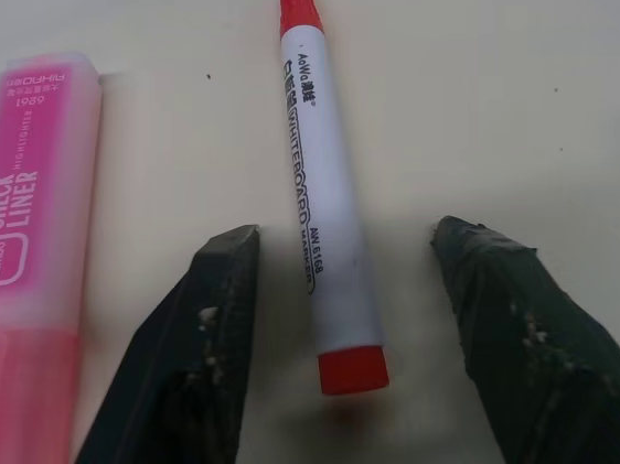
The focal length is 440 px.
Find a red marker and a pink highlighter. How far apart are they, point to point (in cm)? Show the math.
Red marker: at (327, 200), depth ≈ 9.9 cm
Pink highlighter: at (24, 244), depth ≈ 9.3 cm
Difference across the image ≈ 6.6 cm
Depth difference = 9.9 - 9.3 = 0.6 cm
Distance = √(difference across the image² + depth difference²) = √(6.6² + 0.6²) = 6.6 cm
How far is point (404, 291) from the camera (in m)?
0.099
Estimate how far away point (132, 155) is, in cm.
12.2
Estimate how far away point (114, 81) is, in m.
0.136
